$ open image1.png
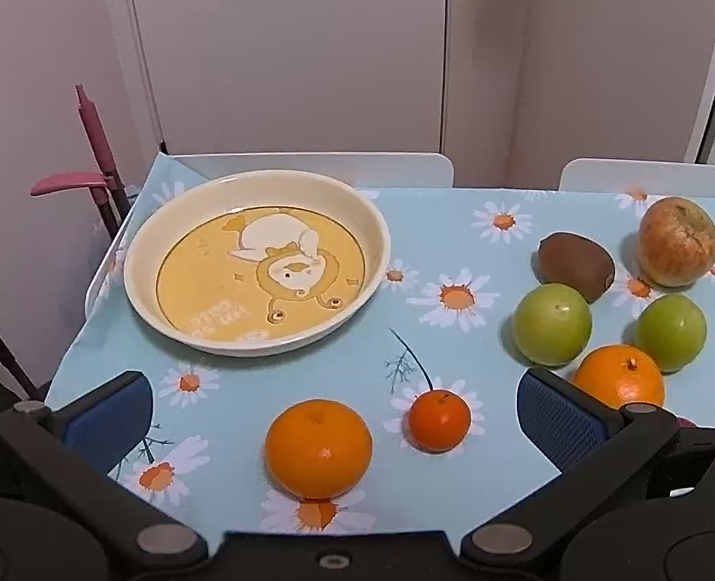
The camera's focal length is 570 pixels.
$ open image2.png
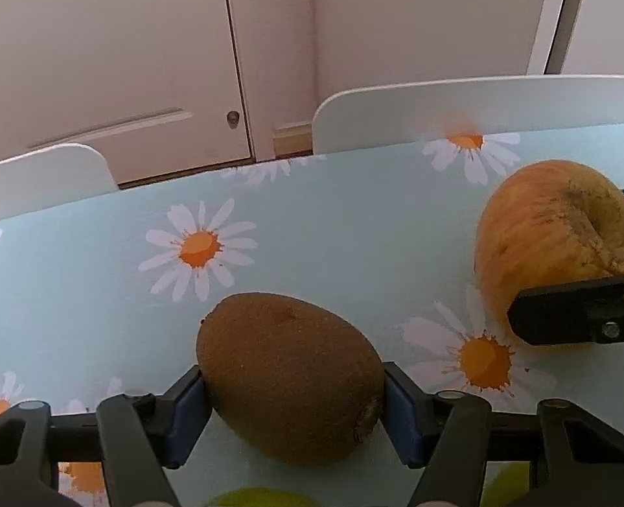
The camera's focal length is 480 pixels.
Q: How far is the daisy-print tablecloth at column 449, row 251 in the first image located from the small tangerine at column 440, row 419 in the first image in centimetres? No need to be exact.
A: 18cm
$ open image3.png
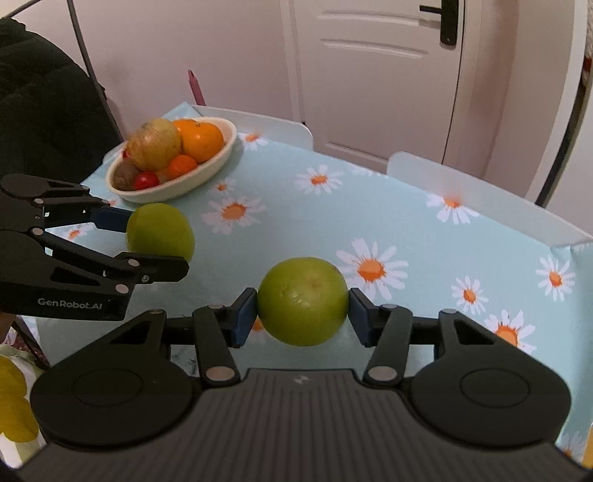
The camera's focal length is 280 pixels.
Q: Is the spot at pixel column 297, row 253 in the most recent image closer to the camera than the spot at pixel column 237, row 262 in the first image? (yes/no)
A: yes
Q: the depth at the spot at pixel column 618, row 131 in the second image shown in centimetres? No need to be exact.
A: 26cm
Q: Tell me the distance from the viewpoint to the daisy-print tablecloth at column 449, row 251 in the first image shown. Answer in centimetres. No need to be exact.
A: 46cm
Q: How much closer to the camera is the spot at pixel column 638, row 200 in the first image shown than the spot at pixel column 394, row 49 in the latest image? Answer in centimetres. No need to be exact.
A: 38cm
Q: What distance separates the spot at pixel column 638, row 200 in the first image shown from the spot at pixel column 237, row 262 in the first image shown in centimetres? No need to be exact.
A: 38cm
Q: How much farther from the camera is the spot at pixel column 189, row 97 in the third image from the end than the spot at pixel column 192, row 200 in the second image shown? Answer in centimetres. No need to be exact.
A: 114cm
